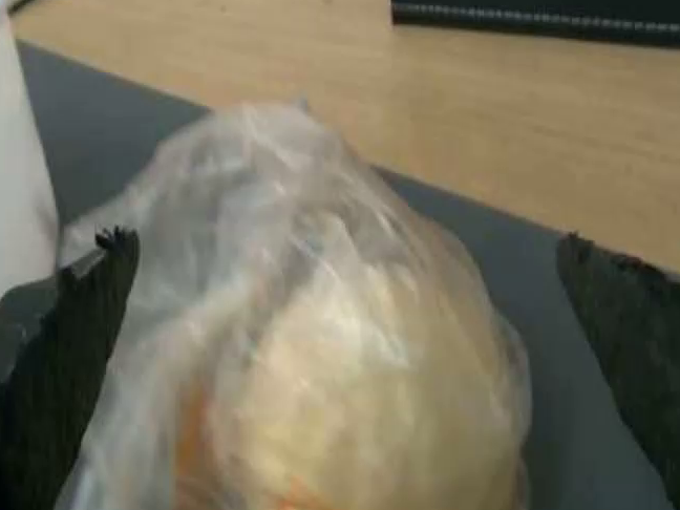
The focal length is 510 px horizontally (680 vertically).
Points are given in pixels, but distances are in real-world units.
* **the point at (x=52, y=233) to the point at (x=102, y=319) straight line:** 148 mm
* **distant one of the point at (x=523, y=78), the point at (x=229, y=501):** The point at (x=523, y=78)
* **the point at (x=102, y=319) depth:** 104 mm
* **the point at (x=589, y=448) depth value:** 150 mm
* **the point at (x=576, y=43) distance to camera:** 294 mm
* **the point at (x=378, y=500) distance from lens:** 103 mm
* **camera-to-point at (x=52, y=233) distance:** 226 mm
